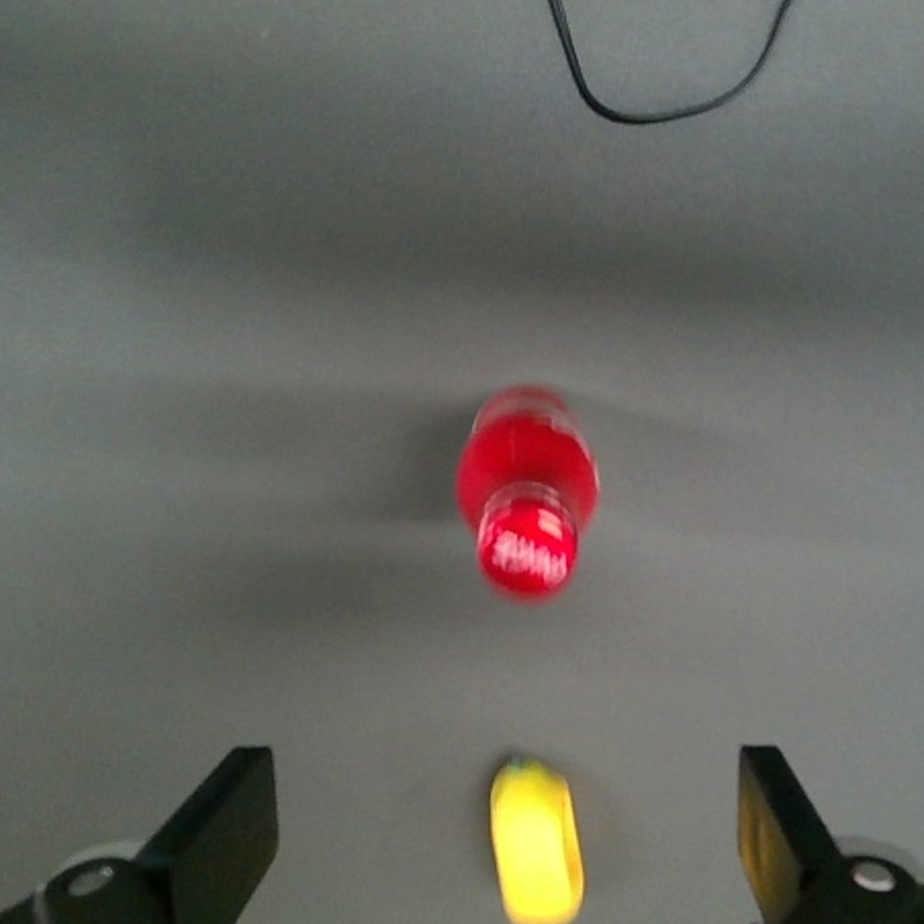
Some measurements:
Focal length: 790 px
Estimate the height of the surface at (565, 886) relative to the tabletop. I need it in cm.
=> 4.2 centimetres.
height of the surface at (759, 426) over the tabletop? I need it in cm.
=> 0.0 centimetres.
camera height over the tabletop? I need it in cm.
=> 37.7 centimetres.
